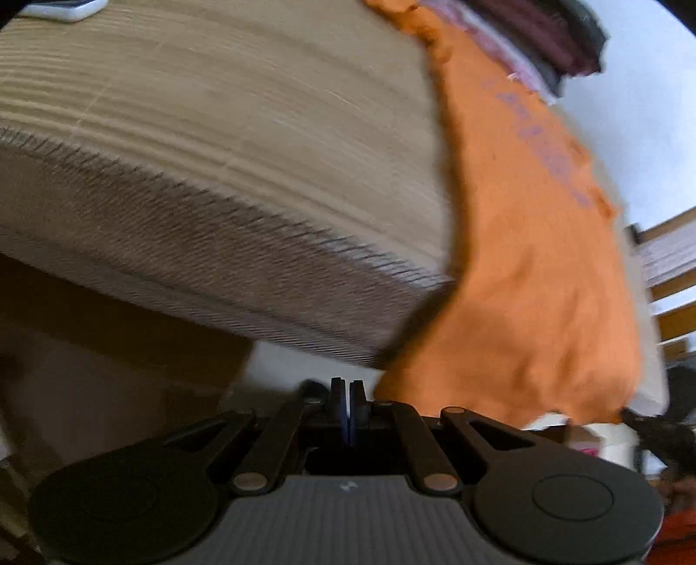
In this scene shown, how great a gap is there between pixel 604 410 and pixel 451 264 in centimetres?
26.8

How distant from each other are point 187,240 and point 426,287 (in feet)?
0.279

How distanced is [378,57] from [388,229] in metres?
0.143

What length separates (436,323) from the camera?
0.125 m

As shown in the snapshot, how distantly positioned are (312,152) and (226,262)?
0.160ft

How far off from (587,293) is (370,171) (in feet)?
0.689

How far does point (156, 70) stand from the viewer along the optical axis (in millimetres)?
82

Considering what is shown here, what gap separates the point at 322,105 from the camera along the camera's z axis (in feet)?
0.388

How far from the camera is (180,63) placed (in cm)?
8.8

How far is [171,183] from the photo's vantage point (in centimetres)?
7.8

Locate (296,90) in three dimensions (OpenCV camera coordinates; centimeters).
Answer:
(-2.2, -8.9, 11.4)

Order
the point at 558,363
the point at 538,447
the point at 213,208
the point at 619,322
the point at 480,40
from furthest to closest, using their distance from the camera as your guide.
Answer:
the point at 480,40, the point at 619,322, the point at 558,363, the point at 213,208, the point at 538,447

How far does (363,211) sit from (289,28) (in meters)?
0.129

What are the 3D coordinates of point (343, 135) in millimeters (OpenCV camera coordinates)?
(-2, -67, 118)

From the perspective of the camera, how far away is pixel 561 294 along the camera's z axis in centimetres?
17.8

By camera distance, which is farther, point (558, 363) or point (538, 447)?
point (558, 363)

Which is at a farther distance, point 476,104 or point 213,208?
point 476,104

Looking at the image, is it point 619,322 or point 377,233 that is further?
point 619,322

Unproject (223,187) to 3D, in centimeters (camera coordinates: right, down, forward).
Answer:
(-3.6, -3.3, 8.5)

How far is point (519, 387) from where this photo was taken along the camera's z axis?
164mm

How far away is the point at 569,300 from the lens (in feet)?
0.601

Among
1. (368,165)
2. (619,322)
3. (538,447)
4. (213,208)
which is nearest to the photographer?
(538,447)

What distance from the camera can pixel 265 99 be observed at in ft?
0.340
